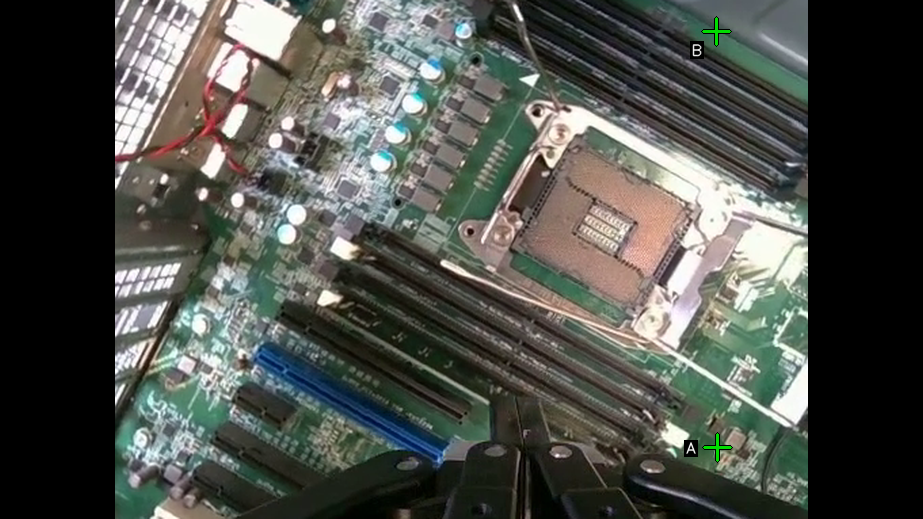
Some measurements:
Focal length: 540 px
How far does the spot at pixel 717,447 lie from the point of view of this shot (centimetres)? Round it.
22 cm
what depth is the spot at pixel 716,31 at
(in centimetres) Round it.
21 cm
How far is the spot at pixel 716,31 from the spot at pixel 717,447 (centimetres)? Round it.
17 cm
